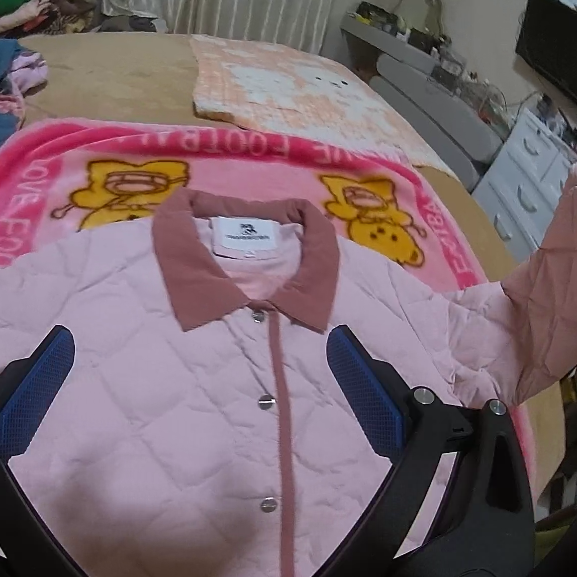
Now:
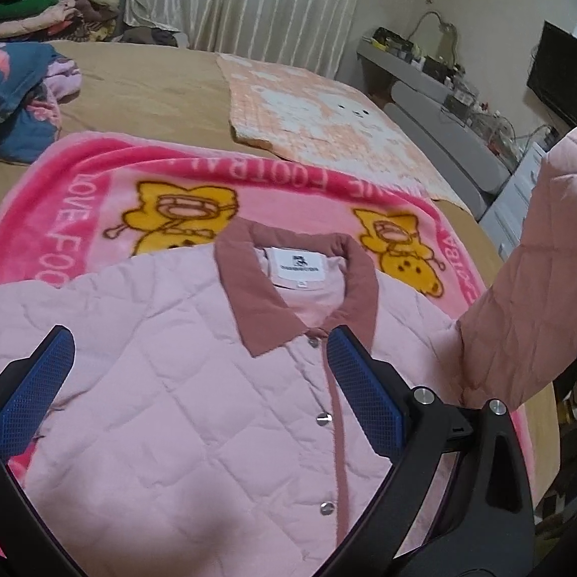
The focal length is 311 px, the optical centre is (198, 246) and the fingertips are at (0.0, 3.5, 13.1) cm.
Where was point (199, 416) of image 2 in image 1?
[122, 393]
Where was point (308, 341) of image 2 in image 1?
[252, 314]
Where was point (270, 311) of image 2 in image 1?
[207, 282]
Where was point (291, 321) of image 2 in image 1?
[231, 292]
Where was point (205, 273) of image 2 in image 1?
[139, 244]
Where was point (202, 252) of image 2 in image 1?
[139, 224]
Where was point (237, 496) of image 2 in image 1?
[162, 483]
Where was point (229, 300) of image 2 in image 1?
[163, 271]
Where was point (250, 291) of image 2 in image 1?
[186, 261]
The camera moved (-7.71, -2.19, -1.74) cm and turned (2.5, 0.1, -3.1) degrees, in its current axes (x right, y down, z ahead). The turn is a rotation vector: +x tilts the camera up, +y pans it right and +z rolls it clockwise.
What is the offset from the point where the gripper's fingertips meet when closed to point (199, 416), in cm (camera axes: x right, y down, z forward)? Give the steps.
In image 1: (122, 393)
Lens distortion: too large to triangulate
Depth by eye ≈ 26.1 cm
Right of the camera ≈ 0.1 cm
Down from the camera ≈ 16.0 cm
From the fingertips = (right, down, depth) − fingertips = (0.1, 16.0, 26.1) − (0.0, 3.5, 13.1) = (0.1, 12.5, 13.0) cm
If I closed now, would that point be between the fingertips? no
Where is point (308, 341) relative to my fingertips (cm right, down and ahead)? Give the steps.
In image 1: (252, 314)
Lens distortion: too large to triangulate
Depth by eye ≈ 33.3 cm
Right of the camera ≈ 12.9 cm
Down from the camera ≈ 11.1 cm
From the fingertips = (right, down, depth) − fingertips = (12.9, 11.1, 33.3) − (0.0, 3.5, 13.1) = (12.9, 7.6, 20.2) cm
If I closed now, would that point be between the fingertips? no
